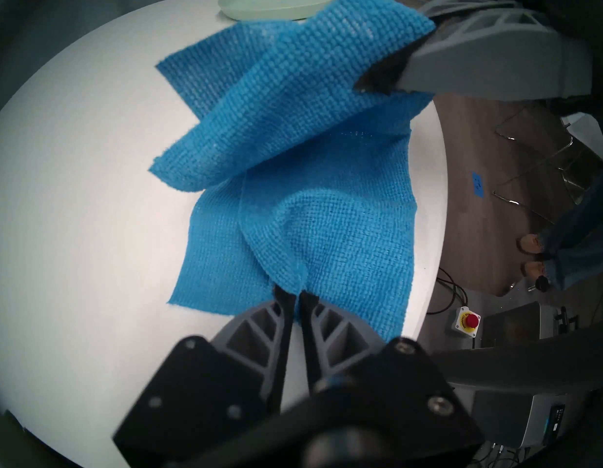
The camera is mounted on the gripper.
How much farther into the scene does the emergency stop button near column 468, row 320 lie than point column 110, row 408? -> 55.7 cm
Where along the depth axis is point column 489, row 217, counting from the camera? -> 98.9 cm
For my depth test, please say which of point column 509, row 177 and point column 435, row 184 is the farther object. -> point column 509, row 177
